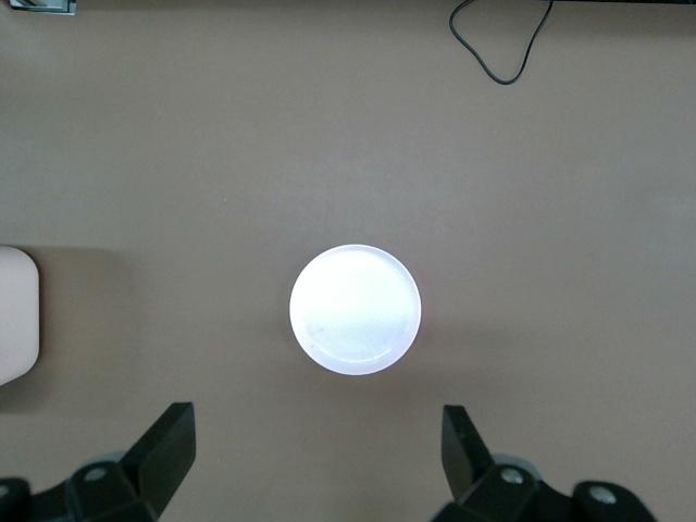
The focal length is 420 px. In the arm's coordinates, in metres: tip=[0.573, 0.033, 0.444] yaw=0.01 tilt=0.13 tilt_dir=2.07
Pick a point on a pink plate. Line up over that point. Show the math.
Pink plate: at (355, 309)
Where the gripper would land: (358, 302)
Gap right in the picture ≈ -0.006 m
Gap up in the picture ≈ -0.011 m
Picture right, in the arm's axes = (cos(yaw), sin(yaw)) = (cos(0.01), sin(0.01)) = (1.000, 0.010)
Picture up, in the arm's axes = (-sin(yaw), cos(yaw)) = (-0.010, 1.000)
Move = gap right × picture right + gap up × picture up = -0.006 × (1.000, 0.010) + (-0.011) × (-0.010, 1.000) = (-0.006, -0.011) m
New position = tip + move = (0.573, 0.033) + (-0.006, -0.011) = (0.567, 0.022) m
Length of the move = √((-0.006)² + (-0.011)²) = 0.013 m
Lined up already (within 0.02 m)? 0.013 < 0.02, so yes
